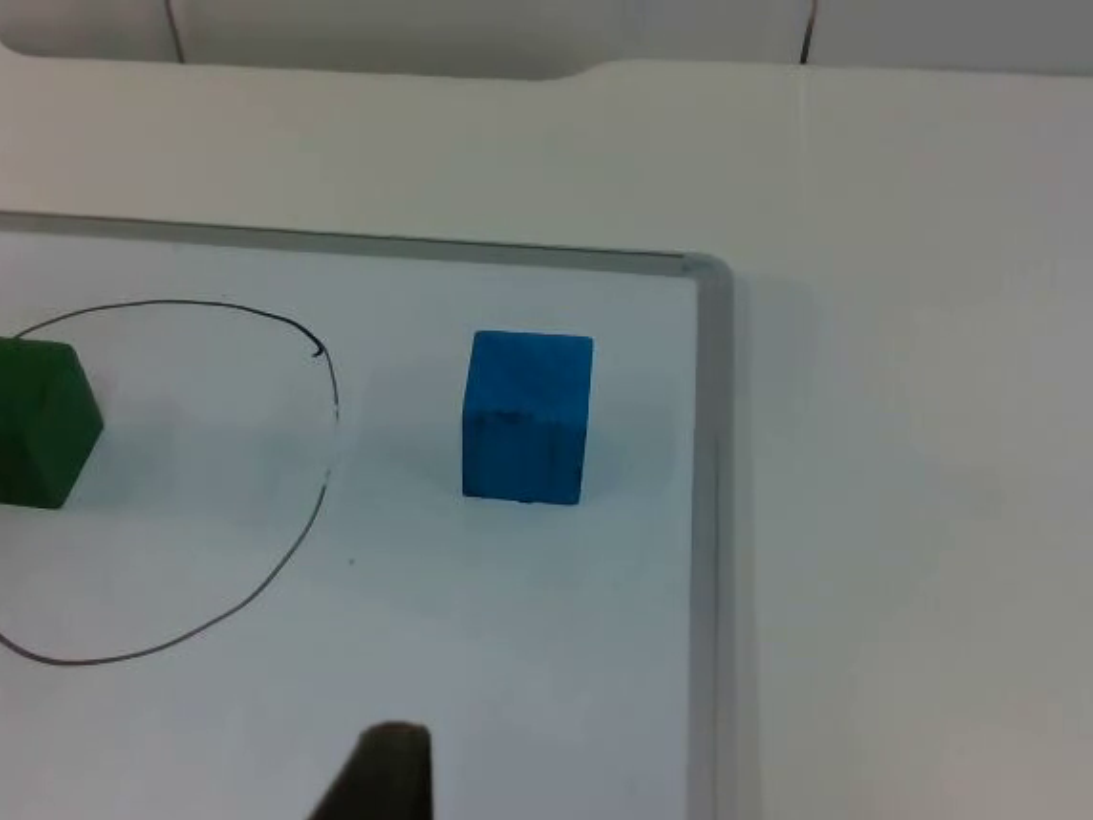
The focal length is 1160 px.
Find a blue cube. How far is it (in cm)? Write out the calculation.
Location: (526, 417)
Edge pixels: (520, 501), (531, 333)
Apparent size = √((531 - 520)² + (501 - 333)²) = 168 px
Actual size ≈ 6.9 cm
Depth = focal length · actual size / apparent size = 1160 · 6.9 / 168 = 47.6 cm
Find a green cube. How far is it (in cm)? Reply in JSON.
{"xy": [4, 421], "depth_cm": 45.0}
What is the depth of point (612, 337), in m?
0.548
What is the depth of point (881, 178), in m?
0.631
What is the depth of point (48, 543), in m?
0.474
